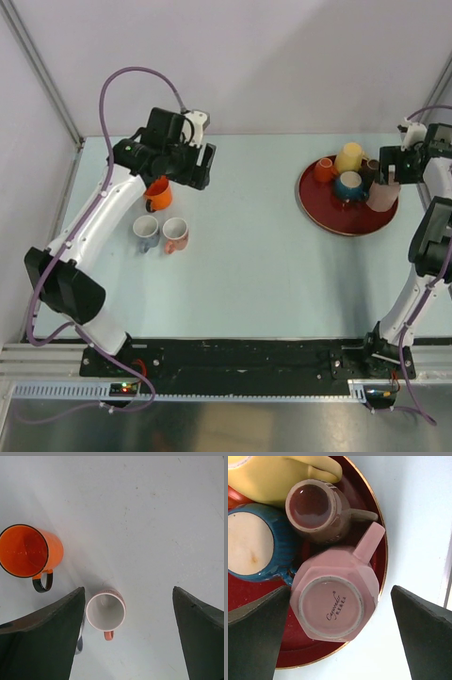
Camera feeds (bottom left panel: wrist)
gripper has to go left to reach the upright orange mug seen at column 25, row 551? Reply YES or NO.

YES.

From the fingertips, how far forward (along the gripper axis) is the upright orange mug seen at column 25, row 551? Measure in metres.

Projected onto the approach axis, the distance from the fingertips to the upright orange mug seen at column 25, row 551 comes to 0.182 metres.

